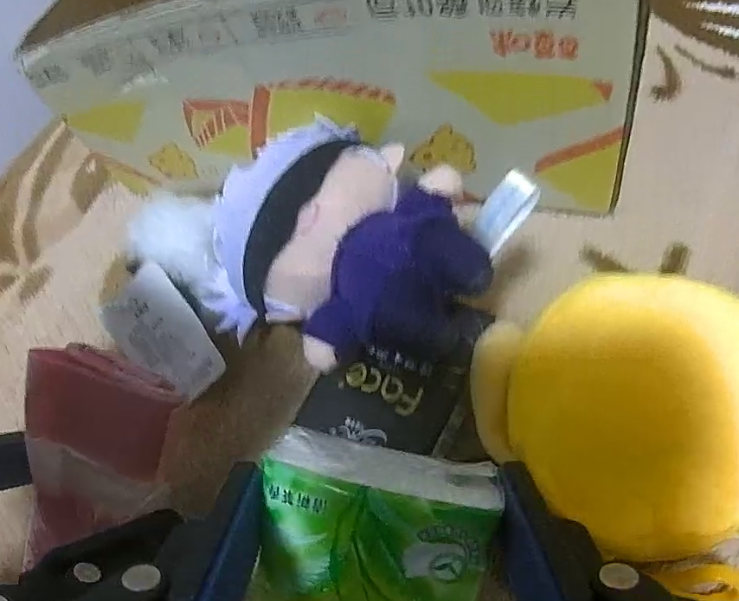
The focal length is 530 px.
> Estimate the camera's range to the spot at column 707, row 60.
Maybe 216 mm.
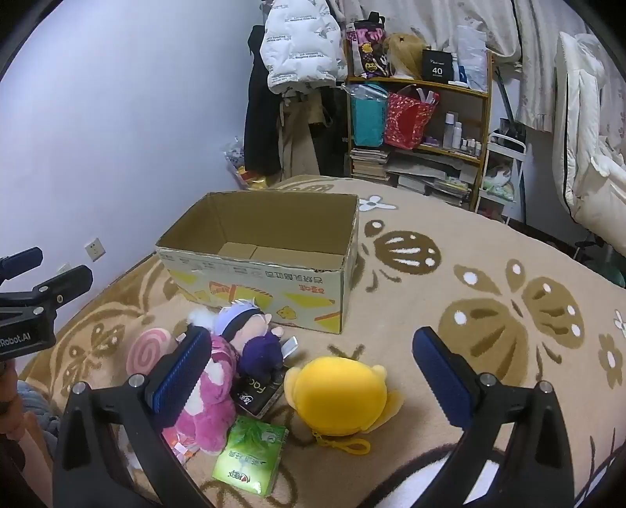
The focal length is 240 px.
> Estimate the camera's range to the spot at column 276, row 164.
Maybe 1181 mm.
